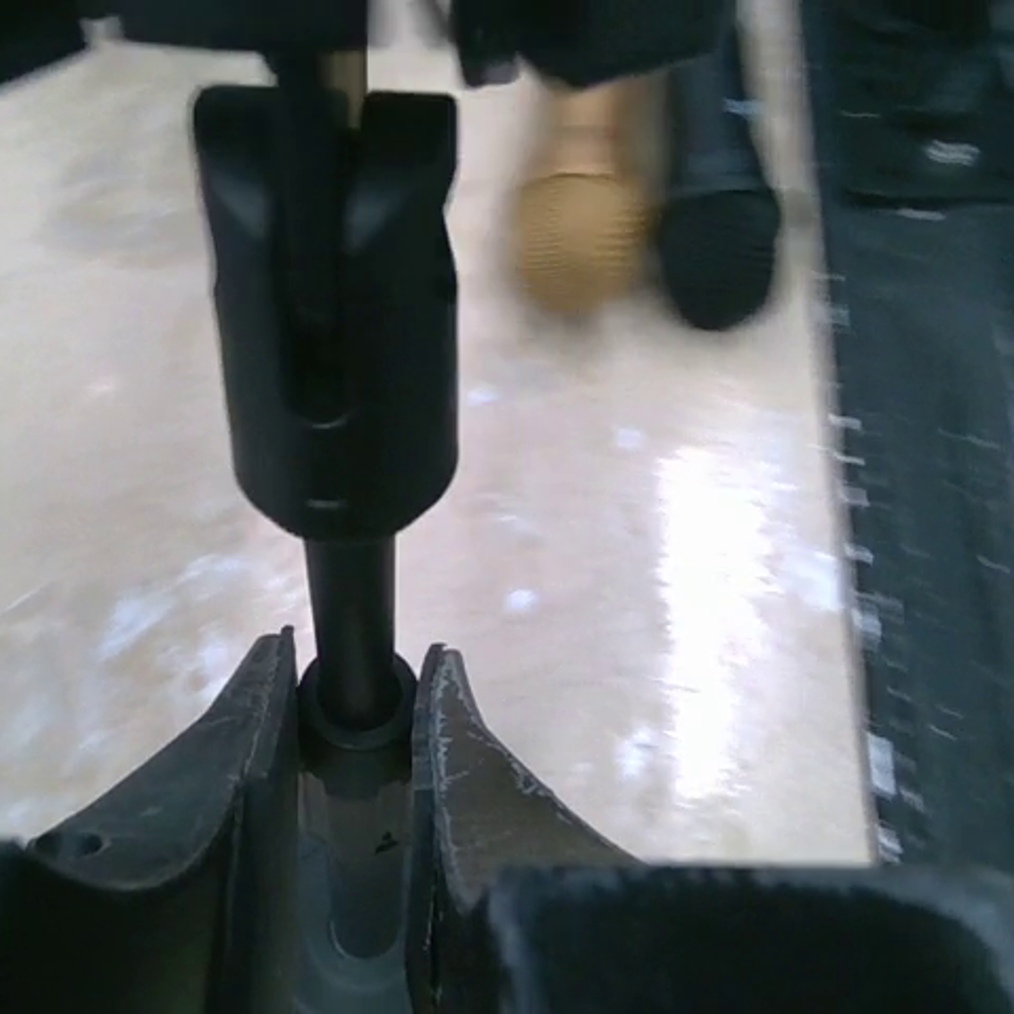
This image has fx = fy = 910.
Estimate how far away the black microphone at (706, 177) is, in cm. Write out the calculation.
Real size ≈ 3.2 cm
Edges: (668, 175), (767, 182)
Apparent size = √((767 − 668)² + (182 − 175)²) = 99 px
Depth = focal length × real size / apparent size = 910 × 3.2 / 99 = 29.4 cm
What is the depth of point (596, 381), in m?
0.324
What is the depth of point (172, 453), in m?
0.323
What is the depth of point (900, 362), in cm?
31.6
